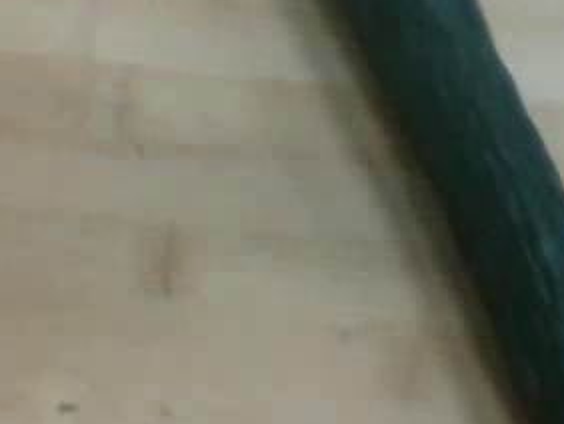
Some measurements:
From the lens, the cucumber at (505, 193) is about 0.337 m away.
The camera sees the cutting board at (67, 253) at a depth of 0.351 m.
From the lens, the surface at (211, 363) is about 0.345 m away.
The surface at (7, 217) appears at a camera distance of 0.353 m.
